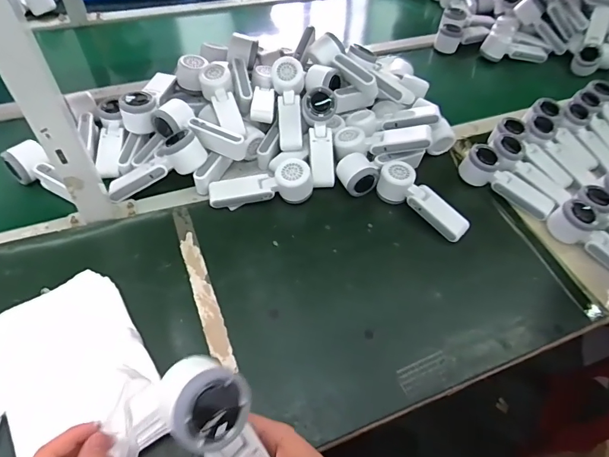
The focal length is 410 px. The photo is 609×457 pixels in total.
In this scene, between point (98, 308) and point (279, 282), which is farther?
point (279, 282)

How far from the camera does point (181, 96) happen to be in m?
0.780

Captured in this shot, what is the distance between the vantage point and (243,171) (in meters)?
0.723

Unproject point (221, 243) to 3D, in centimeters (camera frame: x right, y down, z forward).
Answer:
(-12.7, 2.3, 62.5)

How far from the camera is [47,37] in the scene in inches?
41.49

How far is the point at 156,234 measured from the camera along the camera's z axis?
61.7 centimetres

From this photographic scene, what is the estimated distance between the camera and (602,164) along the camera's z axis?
30.14 inches

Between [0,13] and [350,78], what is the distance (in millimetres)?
514

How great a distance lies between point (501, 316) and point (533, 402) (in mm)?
654

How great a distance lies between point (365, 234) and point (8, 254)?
517mm

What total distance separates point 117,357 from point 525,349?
51.4 centimetres

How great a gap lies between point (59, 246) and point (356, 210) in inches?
17.90

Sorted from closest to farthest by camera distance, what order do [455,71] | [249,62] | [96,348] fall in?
[96,348] → [249,62] → [455,71]

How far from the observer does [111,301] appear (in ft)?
1.709

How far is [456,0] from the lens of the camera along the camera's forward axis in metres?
1.142

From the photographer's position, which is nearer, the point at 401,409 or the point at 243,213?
the point at 401,409

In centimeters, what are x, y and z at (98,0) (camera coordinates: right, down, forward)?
(-53.6, -59.3, 106.1)

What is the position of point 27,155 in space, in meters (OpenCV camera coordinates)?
(-0.440, -0.116, 0.647)

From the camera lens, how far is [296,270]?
0.604m

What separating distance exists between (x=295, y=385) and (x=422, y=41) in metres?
0.919

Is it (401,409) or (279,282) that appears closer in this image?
(401,409)

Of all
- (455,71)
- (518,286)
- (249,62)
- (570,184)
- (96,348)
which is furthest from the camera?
(455,71)

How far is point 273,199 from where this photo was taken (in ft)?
2.254
